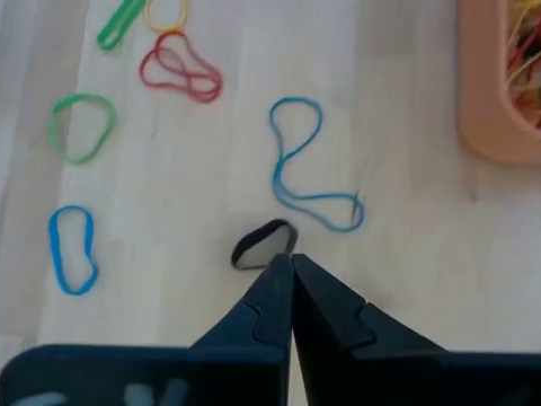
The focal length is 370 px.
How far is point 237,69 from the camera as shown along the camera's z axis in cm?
30.2

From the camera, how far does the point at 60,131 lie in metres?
0.295

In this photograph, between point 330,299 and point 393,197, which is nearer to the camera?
point 330,299

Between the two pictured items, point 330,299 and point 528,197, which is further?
point 528,197

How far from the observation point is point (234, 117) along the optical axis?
29.5 cm

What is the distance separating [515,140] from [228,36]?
0.224 metres

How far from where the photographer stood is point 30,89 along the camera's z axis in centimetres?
30.1

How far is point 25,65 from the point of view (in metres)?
0.305

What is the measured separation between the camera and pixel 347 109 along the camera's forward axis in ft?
0.968

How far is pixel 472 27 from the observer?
26.3 centimetres

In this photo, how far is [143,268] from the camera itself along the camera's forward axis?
0.907 ft

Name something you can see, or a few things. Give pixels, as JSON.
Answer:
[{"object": "black rubber band", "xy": [262, 244]}]

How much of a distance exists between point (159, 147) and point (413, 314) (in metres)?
0.232

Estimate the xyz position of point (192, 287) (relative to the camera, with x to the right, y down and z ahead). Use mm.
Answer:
(-60, 64, 274)

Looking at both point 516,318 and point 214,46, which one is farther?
point 214,46

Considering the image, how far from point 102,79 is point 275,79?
14.8 centimetres

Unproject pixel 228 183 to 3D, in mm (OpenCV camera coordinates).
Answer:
(-34, -15, 287)

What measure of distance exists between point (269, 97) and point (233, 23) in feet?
0.244
